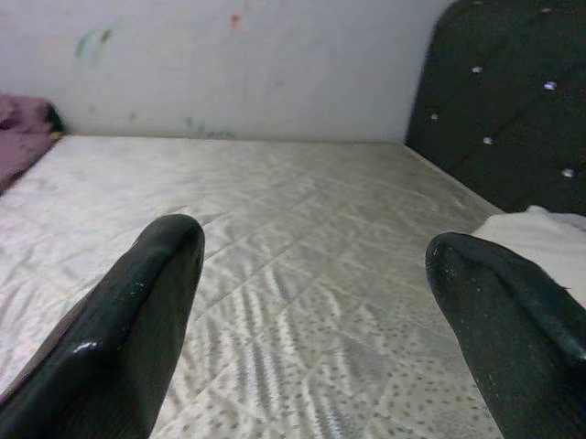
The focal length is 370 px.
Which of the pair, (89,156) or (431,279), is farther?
(89,156)

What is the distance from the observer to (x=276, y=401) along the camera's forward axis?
484 mm

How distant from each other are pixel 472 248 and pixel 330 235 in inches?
30.35

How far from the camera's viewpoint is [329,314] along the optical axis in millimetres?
633

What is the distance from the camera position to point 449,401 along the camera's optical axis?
51.4cm

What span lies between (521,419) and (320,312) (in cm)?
58.0

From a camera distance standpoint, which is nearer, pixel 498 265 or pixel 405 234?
pixel 498 265

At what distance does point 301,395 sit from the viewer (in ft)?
1.623

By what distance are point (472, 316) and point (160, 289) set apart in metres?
0.067

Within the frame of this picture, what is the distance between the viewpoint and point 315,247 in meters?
0.802

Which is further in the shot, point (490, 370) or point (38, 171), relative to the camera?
point (38, 171)

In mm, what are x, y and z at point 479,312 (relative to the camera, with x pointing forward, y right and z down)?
(80, 40, 21)

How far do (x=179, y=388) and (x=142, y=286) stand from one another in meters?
0.481

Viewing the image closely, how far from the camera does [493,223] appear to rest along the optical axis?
782 mm

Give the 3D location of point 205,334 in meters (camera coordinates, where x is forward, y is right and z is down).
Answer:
(0.564, -0.136, 0.177)

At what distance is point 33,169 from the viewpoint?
3.173ft

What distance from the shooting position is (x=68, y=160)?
1031mm
